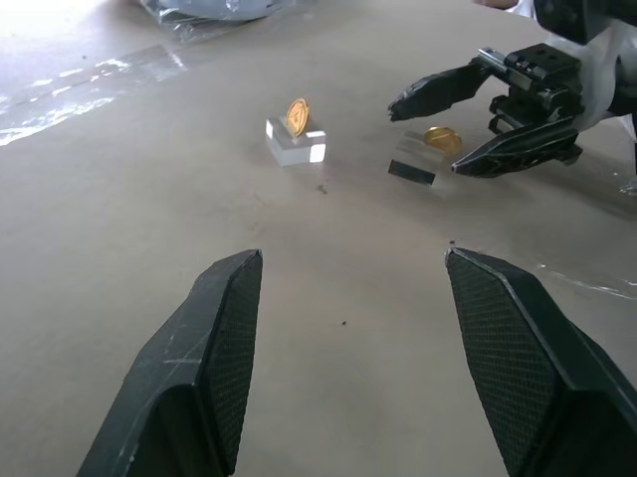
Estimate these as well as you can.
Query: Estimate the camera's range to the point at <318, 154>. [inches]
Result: 10.2 inches
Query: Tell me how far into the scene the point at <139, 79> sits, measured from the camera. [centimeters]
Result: 30.1 centimeters
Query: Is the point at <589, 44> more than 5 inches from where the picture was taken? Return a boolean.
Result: True
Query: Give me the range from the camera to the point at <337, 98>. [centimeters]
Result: 31.4 centimeters
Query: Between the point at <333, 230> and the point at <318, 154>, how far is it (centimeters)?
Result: 6.3 centimeters
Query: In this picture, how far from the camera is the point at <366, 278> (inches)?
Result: 7.7 inches
